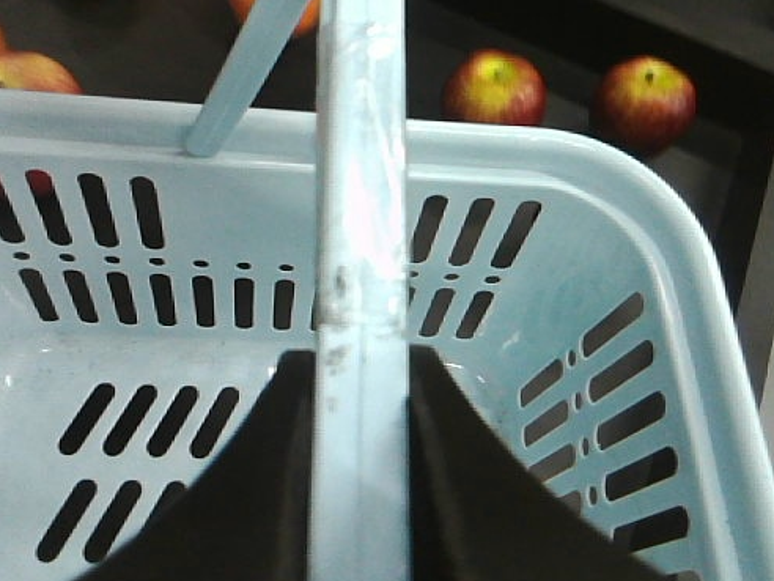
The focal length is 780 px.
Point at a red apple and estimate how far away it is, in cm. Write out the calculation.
Location: (496, 88)
Endpoints: (446, 84), (545, 89)
Span in the image = √((545 - 446)² + (89 - 84)²) = 99 px
Real span ≈ 7.2 cm
Distance from the camera = focal length · real span / span in the image = 780 · 7.2 / 99 = 56.7 cm
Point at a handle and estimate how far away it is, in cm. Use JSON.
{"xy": [361, 531], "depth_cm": 9.2}
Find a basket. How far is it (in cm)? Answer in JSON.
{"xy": [109, 287], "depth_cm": 31.8}
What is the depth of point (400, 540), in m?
0.093
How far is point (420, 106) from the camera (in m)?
0.632
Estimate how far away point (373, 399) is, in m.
0.099
